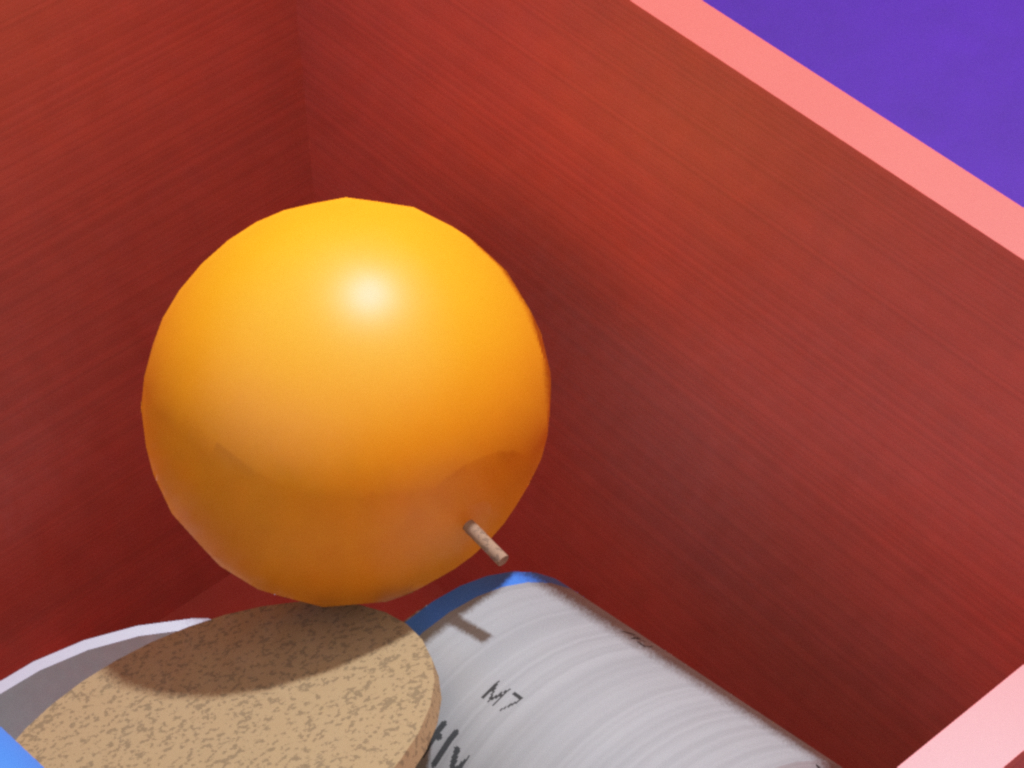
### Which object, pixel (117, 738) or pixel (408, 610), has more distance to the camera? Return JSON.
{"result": "pixel (408, 610)"}

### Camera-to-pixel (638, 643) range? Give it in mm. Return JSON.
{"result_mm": 478}

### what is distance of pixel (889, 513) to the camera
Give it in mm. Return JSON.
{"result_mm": 460}

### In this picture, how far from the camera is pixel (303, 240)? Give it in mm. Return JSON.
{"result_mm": 461}

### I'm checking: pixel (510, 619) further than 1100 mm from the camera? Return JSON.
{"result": false}

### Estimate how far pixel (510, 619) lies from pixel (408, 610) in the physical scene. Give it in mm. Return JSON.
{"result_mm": 152}

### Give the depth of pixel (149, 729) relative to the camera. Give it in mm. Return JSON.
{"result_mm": 469}

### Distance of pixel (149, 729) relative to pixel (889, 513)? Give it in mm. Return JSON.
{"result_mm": 141}

